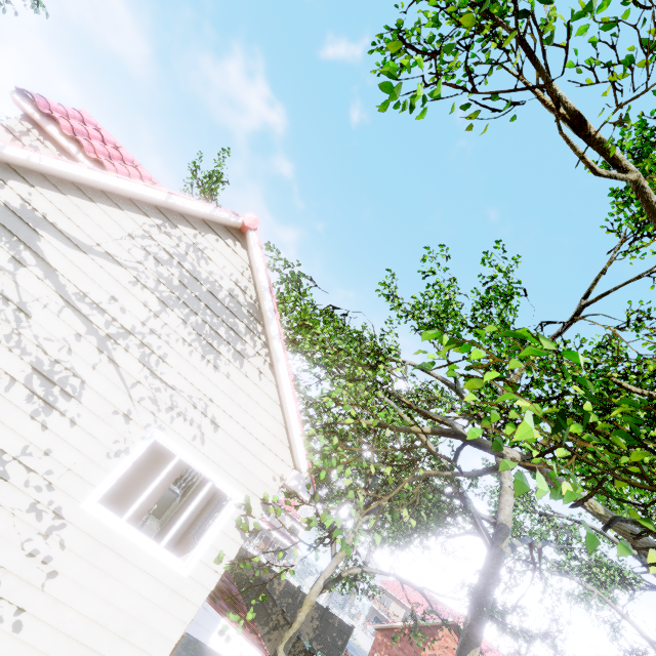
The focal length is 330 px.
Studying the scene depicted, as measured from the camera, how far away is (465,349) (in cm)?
279

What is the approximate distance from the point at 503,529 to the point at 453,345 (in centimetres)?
1612

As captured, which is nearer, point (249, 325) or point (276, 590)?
point (249, 325)

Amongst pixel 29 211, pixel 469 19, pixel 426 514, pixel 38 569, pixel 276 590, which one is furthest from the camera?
pixel 276 590

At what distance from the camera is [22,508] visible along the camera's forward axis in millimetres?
4562

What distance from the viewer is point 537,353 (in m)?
1.84

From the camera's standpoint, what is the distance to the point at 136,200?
609cm

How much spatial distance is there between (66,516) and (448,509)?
755 inches

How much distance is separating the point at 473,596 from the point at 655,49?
56.0 feet

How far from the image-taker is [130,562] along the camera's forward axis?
197 inches

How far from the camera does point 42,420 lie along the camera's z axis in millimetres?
4848

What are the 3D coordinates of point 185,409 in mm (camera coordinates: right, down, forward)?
(-2517, 1434, 5773)

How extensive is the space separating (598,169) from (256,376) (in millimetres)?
7145

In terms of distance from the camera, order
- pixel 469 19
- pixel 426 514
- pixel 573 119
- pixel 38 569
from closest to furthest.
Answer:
1. pixel 469 19
2. pixel 38 569
3. pixel 573 119
4. pixel 426 514

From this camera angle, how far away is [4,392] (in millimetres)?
4715

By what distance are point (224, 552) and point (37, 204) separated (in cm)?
658

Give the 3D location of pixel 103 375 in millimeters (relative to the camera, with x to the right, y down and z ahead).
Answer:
(-3647, 773, 5316)

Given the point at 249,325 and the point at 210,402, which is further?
the point at 249,325

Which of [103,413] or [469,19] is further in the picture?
[103,413]

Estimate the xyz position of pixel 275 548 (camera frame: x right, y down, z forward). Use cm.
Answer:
(-665, 2784, 4134)

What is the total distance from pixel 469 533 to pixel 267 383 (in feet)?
53.6

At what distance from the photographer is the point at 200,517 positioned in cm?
790

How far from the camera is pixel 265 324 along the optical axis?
6.72m
